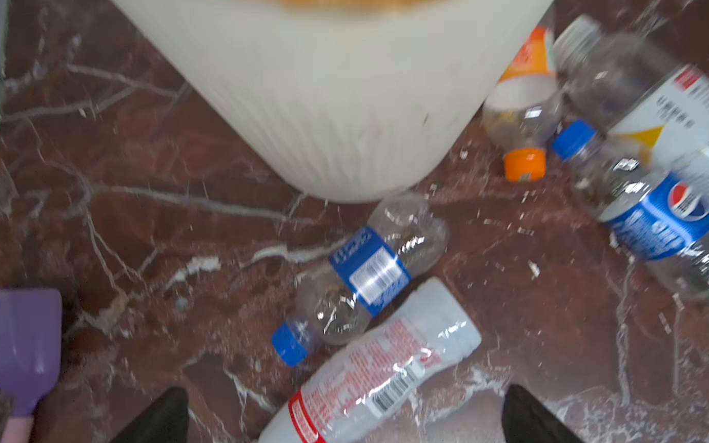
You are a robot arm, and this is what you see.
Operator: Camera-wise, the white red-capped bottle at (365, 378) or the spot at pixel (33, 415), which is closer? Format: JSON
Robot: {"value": "white red-capped bottle at (365, 378)"}
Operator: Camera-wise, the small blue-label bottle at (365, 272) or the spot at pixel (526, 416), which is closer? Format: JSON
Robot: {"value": "spot at pixel (526, 416)"}
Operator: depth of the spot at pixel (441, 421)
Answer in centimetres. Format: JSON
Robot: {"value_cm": 28.6}
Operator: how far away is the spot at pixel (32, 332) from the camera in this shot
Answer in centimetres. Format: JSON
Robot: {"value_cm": 29.1}
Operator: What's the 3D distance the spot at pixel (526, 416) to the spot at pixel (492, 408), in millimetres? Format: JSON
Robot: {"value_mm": 235}
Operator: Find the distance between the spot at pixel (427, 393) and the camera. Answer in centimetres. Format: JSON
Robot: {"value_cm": 29.0}
